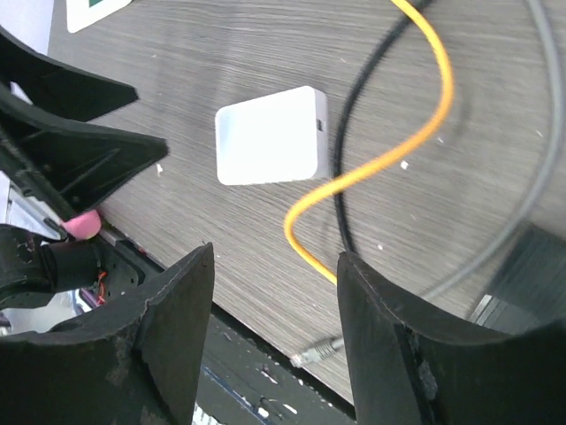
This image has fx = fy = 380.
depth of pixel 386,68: 27.7 cm
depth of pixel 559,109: 21.9 cm
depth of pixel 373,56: 28.0 cm
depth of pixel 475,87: 24.5 cm
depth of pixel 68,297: 56.2 cm
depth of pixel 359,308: 10.3 cm
